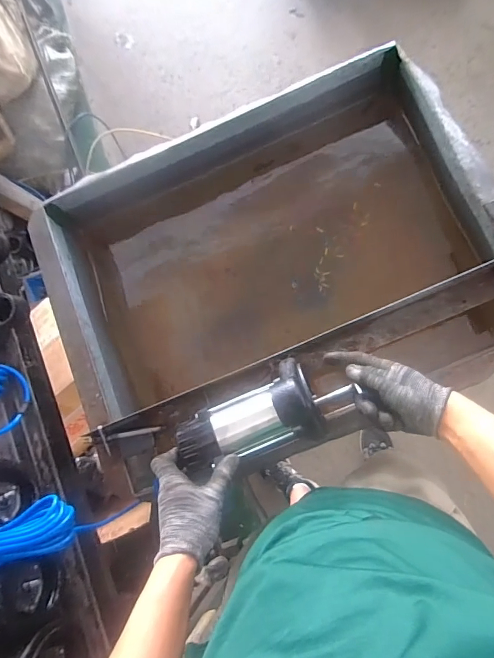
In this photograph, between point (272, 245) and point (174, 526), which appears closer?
point (174, 526)

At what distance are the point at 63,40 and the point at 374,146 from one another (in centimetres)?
156.0

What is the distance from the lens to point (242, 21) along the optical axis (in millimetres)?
1577

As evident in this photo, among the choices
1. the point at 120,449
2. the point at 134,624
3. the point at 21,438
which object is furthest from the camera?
the point at 21,438

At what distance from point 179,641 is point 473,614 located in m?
0.290

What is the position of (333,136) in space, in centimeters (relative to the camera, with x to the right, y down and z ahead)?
(18.6, -39.3, 80.1)

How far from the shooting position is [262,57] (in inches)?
61.40

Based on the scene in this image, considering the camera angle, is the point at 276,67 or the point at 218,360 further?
the point at 276,67

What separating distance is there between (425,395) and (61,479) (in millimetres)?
605

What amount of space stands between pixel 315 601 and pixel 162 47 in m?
1.908

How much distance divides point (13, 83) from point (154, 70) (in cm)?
49.7

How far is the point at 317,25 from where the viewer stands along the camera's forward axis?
1.509 m

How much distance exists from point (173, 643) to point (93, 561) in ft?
1.190

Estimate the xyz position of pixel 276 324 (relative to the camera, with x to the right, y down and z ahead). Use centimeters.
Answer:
(7.0, -0.5, 82.8)

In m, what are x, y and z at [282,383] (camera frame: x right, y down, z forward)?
(0.046, 0.067, 0.453)

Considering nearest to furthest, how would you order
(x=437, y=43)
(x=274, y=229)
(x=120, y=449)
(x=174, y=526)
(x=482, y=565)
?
(x=482, y=565) < (x=174, y=526) < (x=120, y=449) < (x=274, y=229) < (x=437, y=43)

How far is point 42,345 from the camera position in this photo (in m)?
1.077

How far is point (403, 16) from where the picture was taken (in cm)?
144.4

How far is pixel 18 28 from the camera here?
1516 millimetres

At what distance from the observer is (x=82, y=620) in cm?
61.0

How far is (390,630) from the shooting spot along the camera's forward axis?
0.777ft

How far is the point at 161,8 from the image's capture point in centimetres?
165.4

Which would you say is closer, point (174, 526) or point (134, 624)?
point (134, 624)
